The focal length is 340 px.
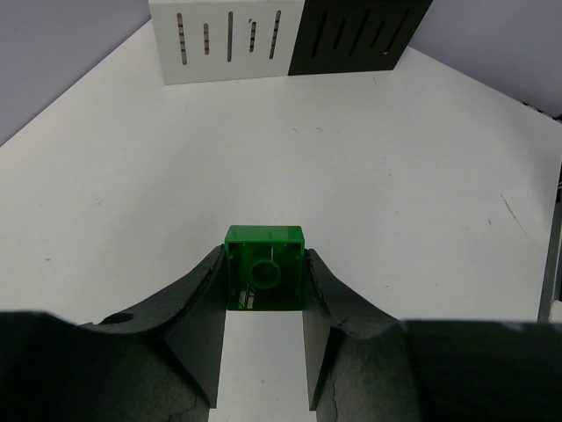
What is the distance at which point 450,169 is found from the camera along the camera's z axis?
51.7 centimetres

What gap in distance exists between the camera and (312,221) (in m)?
0.444

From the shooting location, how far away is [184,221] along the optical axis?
418 millimetres

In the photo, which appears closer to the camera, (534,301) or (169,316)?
(169,316)

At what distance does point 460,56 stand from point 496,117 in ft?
0.459

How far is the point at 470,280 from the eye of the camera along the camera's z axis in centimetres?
44.7

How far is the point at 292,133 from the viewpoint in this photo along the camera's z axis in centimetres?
49.7

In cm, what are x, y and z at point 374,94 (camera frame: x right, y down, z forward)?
(15.3, -19.2, 55.4)

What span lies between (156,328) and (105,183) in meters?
0.408

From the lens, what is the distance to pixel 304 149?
48.8 centimetres

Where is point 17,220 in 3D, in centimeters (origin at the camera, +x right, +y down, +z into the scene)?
(-29.9, 0.8, 38.7)

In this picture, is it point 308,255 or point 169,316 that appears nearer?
point 169,316

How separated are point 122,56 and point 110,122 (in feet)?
0.398

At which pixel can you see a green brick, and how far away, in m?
(264, 264), 0.138 m

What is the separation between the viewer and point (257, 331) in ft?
1.246

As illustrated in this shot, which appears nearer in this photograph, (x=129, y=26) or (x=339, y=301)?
(x=339, y=301)

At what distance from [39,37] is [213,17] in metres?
0.205

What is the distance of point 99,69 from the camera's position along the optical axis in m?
0.489
